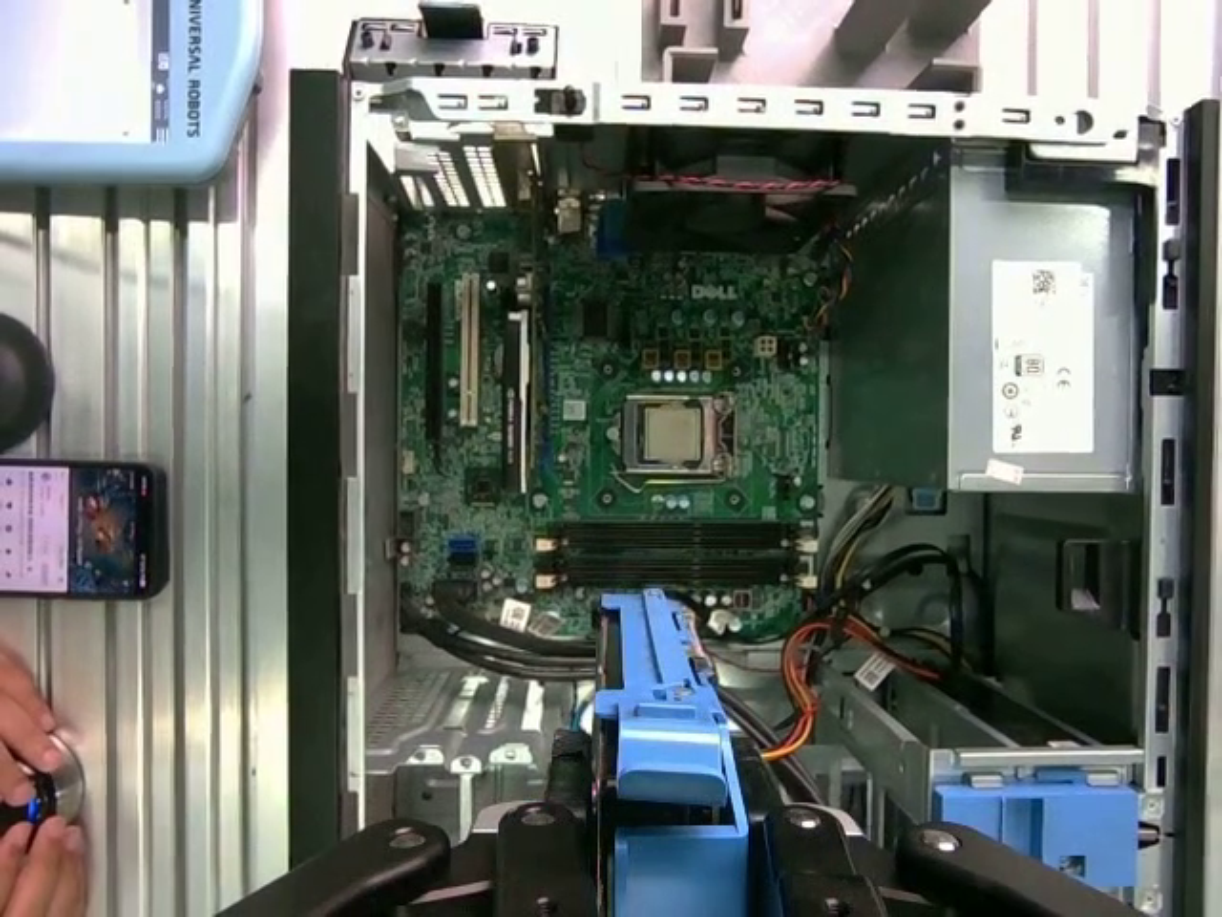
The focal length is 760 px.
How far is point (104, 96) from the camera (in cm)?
40.5
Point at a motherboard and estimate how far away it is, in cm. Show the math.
Pixel: (608, 409)
Edges: (401, 420), (819, 428)
Size in the image = sqrt((819 - 401)^2 + (428 - 420)^2) = 418 px
Physical size: about 24.4 cm
Distance = focal length * physical size / size in the image = 760 * 24.4 / 418 = 44.4 cm
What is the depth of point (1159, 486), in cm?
29.9
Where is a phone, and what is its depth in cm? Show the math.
Pixel: (83, 524)
Edges: (84, 461), (84, 598)
Size in the image = 598 - 461 = 137 px
Physical size: about 8.0 cm
Distance = focal length * physical size / size in the image = 760 * 8.0 / 137 = 44.4 cm
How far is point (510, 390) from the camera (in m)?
0.37
